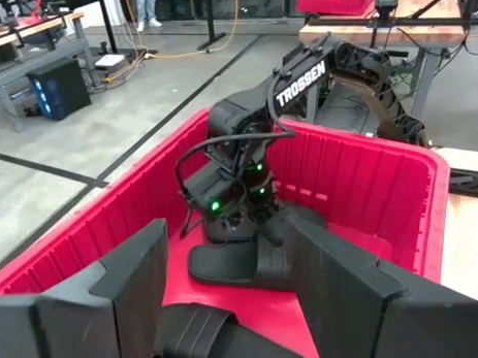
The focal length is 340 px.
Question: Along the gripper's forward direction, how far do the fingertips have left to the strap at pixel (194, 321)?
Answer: ~286mm

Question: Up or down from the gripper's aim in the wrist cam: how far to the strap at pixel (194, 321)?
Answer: Down 309mm

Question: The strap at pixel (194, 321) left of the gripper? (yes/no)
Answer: Yes

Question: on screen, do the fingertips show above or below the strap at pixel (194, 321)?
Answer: Above

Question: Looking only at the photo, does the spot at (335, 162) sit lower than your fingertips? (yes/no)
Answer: No

